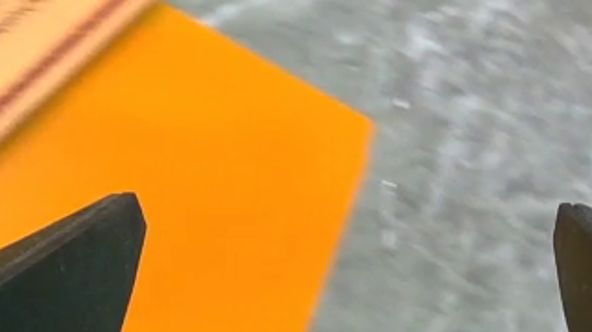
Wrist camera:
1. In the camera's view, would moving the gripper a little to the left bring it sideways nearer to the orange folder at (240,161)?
yes
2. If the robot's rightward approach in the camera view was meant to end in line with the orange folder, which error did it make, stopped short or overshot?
overshot
